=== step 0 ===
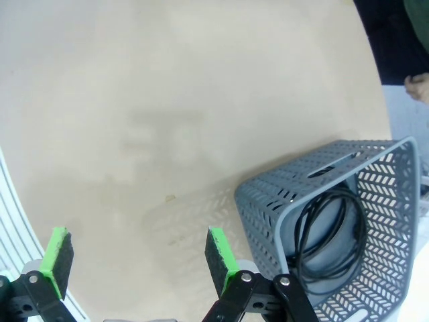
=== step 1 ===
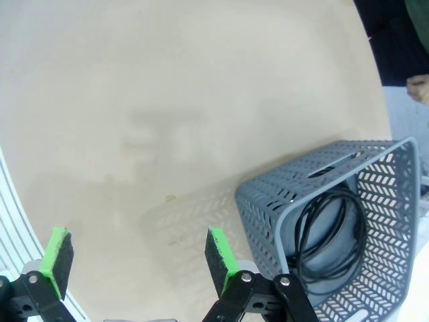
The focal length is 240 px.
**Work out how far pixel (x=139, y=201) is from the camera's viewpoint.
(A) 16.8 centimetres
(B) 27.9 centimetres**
B

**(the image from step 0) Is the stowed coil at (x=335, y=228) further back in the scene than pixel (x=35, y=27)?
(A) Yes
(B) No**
A

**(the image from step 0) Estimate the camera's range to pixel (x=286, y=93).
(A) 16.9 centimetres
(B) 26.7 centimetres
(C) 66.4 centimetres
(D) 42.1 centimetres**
B

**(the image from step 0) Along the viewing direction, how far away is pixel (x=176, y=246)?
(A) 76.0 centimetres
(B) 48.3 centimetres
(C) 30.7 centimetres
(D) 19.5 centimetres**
C

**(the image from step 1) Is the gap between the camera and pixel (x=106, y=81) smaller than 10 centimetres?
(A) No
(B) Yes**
A

